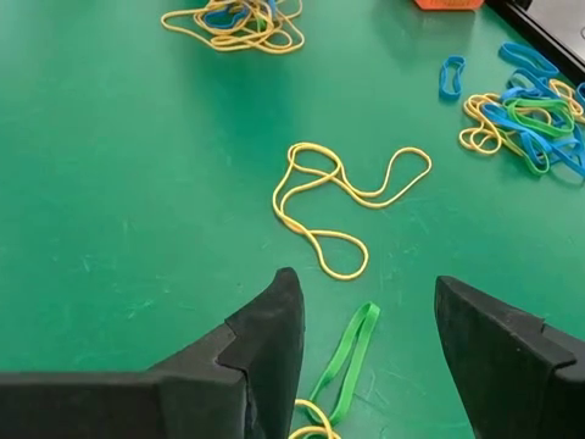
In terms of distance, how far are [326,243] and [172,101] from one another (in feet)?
0.607

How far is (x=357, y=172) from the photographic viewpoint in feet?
1.015

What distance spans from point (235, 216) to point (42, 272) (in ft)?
0.378

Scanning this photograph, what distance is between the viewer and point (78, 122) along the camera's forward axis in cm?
32.1

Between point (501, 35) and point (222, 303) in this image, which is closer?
point (222, 303)

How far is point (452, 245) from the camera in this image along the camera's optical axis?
0.272 m

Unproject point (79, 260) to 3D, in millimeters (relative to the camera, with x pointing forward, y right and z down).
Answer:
(249, -125, 24)

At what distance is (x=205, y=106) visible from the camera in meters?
0.344

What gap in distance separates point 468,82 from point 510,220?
187 mm

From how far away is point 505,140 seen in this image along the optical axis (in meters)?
0.339

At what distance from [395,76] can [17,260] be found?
35.0 cm

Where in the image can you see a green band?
(350, 354)

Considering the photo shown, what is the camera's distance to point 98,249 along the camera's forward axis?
0.254 m

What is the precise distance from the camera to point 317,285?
246mm

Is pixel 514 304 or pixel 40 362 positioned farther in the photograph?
pixel 514 304

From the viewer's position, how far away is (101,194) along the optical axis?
28.0 centimetres

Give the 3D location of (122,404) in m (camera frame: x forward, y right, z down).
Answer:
(0.036, -0.015, 0.016)

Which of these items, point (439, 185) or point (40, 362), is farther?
point (439, 185)
